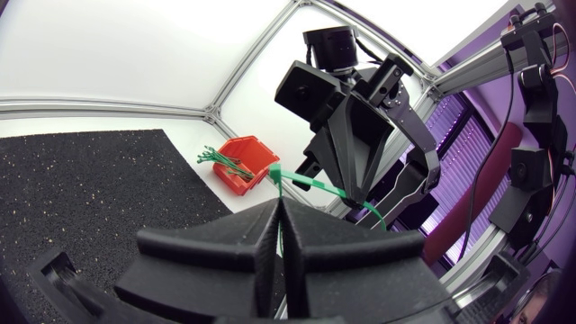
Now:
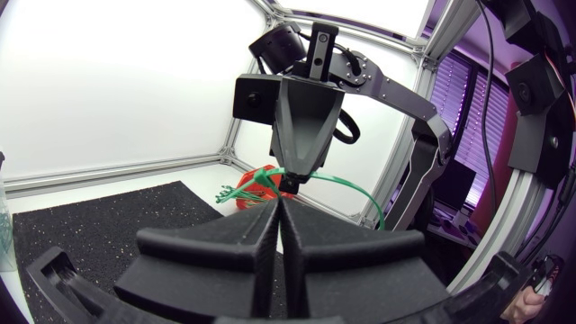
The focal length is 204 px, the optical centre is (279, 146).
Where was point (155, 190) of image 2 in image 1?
[135, 134]
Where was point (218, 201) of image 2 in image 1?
[199, 161]
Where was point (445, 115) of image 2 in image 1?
hidden
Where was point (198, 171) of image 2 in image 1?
[181, 123]
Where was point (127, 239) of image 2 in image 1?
[99, 184]
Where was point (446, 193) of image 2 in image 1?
[405, 212]
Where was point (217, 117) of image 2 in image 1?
[213, 76]
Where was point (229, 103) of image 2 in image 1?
[230, 63]
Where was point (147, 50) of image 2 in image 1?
out of view
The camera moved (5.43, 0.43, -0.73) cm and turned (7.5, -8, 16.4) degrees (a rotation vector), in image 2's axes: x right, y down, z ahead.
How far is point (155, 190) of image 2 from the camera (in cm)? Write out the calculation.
Match in image 1: (135, 134)
Lens distortion: too large to triangulate
Depth by eye ≈ 52.8 cm
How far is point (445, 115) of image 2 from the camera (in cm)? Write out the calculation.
Match in image 1: hidden, so can't triangulate
Depth by eye ≈ 185.7 cm
